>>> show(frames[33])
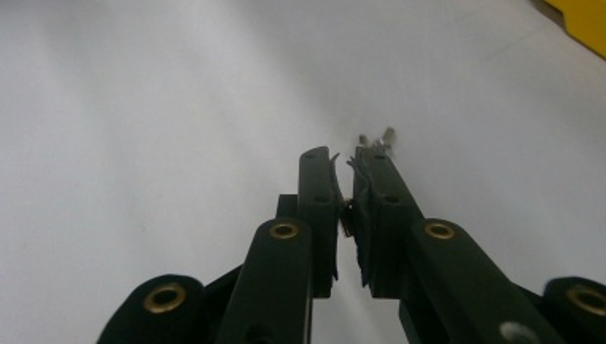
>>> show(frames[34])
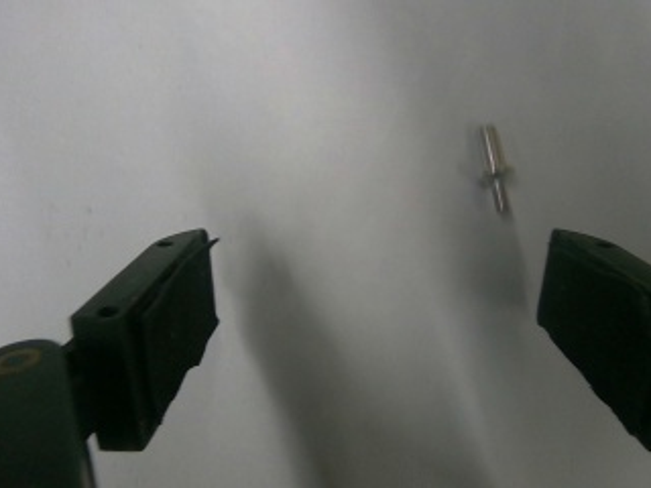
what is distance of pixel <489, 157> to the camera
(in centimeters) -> Close to 11 centimetres.
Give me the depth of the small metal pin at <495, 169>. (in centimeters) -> About 11 centimetres from the camera.
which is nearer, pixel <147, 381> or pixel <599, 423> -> The nearer one is pixel <147, 381>.
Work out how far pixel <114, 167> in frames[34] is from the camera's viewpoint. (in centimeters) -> It's about 12 centimetres away.
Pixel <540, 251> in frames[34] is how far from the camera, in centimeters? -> Pixel <540, 251> in frames[34] sits about 11 centimetres away.
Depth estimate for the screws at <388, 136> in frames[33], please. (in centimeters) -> Depth: 16 centimetres.
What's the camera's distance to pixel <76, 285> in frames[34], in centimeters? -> That's 12 centimetres.
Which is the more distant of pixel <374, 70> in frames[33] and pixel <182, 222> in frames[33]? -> Pixel <374, 70> in frames[33] is farther.
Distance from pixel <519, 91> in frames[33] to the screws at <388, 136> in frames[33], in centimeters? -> About 7 centimetres, straight-line.
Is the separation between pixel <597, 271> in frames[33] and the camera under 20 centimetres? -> Yes
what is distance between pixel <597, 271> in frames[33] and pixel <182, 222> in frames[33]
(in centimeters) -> Best guess: 16 centimetres.
